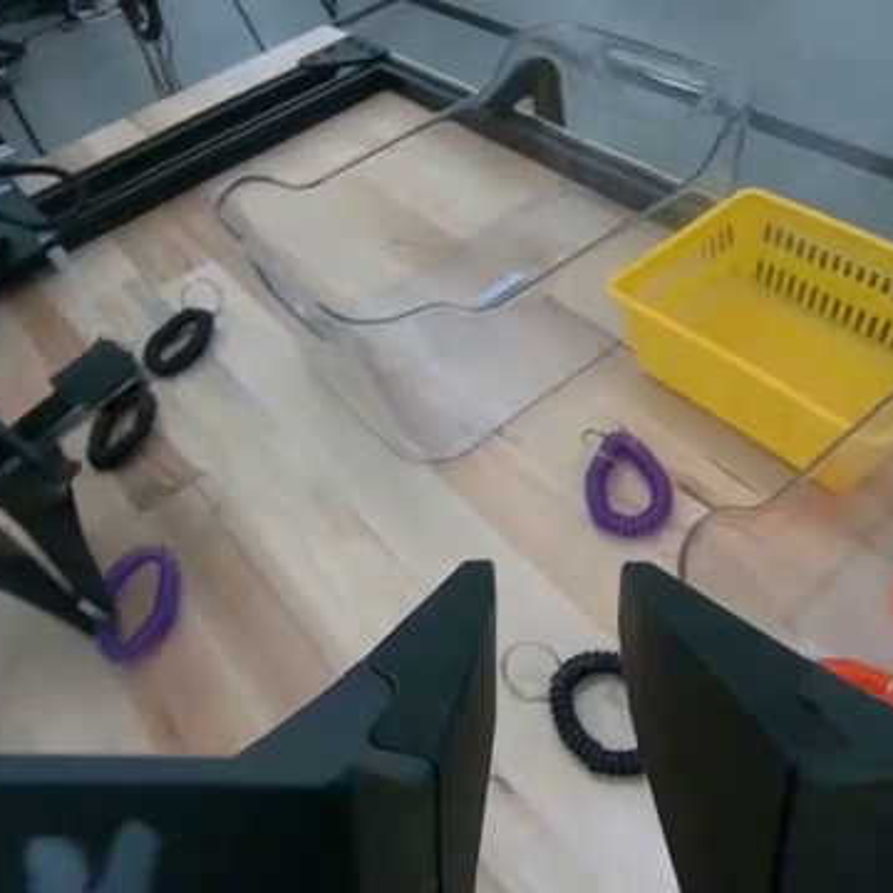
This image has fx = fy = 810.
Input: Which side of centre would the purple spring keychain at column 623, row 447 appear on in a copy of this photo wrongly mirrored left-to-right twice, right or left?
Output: Right
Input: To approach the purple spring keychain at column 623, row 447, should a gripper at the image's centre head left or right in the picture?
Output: Right
